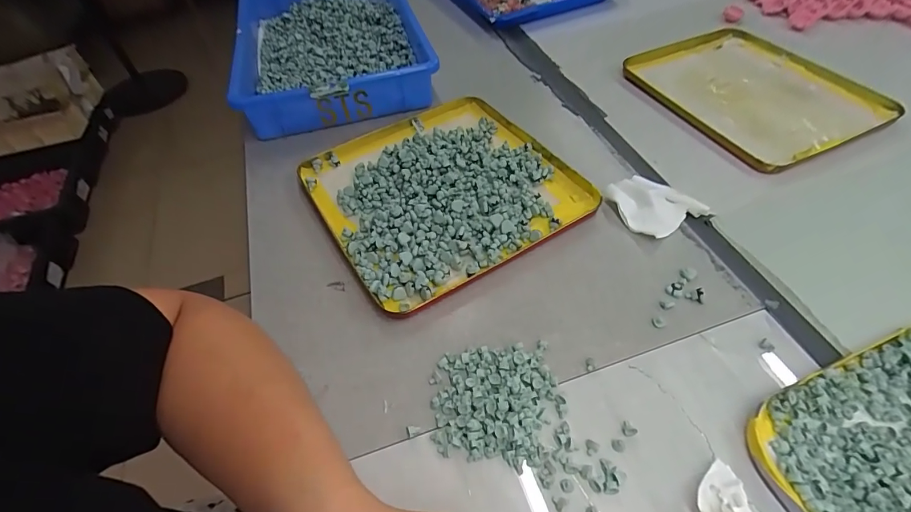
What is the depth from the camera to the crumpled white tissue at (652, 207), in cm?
41.9
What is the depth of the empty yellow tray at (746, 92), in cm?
52.2
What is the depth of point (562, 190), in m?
0.444
